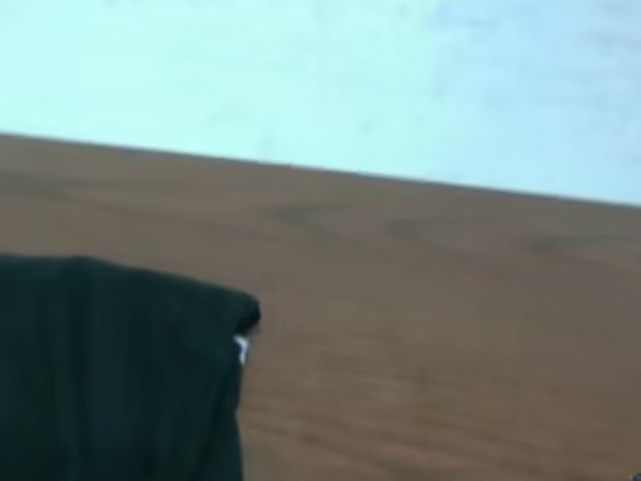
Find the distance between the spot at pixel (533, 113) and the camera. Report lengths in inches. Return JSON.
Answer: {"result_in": 22.8}
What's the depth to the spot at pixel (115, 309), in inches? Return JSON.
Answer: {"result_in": 13.2}
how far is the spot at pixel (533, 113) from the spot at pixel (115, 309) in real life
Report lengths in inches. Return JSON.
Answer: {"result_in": 15.7}
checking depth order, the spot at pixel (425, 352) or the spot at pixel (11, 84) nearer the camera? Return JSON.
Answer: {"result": "spot at pixel (425, 352)"}
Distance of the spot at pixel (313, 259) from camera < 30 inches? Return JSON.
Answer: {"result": true}
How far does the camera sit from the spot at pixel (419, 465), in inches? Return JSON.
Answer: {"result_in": 12.5}
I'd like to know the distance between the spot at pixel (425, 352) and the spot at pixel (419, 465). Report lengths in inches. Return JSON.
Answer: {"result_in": 3.5}
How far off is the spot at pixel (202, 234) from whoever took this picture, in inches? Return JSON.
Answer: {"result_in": 19.2}
